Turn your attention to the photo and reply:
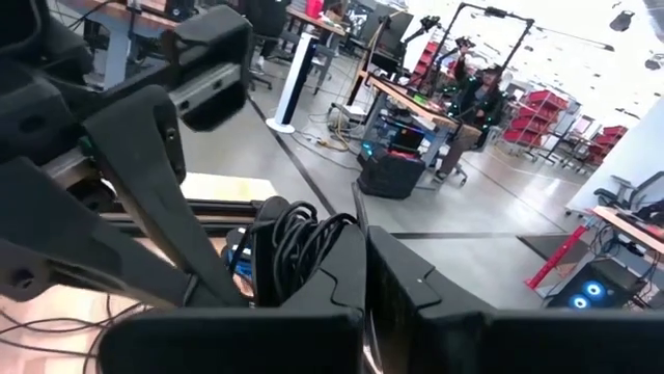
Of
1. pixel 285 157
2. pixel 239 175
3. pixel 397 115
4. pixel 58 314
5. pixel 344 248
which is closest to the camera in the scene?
pixel 344 248

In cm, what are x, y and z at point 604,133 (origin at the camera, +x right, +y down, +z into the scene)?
(399.7, -73.9, 482.3)

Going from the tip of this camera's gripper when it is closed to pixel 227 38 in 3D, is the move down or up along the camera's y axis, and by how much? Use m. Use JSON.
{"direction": "up", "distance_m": 0.081}

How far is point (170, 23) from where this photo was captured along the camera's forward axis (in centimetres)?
164.6

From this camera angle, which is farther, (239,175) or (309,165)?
(309,165)

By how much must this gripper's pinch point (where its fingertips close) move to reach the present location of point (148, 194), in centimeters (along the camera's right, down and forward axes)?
(-7.1, -1.5, 0.1)

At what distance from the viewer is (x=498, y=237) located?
10.452ft

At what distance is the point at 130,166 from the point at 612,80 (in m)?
6.223

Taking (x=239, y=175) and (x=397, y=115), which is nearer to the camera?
(x=239, y=175)

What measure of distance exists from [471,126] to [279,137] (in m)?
1.879

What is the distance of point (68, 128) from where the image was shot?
113 millimetres

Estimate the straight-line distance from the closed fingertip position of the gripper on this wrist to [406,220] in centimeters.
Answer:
272.2

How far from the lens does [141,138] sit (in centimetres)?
11.2

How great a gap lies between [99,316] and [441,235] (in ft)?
8.860

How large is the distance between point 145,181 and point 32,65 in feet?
0.178

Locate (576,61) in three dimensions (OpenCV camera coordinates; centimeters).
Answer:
(357.8, -178.0, 481.0)

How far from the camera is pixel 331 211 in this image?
2414 millimetres

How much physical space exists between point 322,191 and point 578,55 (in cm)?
466.3

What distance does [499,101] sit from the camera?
3.306 meters

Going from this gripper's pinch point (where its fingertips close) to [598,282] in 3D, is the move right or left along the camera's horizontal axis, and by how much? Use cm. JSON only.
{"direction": "right", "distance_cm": 166.4}

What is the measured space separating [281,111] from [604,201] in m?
4.474

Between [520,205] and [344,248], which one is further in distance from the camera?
[520,205]

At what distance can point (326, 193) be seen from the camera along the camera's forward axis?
8.587 feet

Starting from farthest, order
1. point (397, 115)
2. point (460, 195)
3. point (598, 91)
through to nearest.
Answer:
point (598, 91) > point (460, 195) > point (397, 115)

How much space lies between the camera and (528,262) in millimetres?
2948

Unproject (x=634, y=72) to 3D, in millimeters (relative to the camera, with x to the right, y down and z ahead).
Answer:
(4129, -1519, 4493)

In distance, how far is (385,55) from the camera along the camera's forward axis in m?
3.564
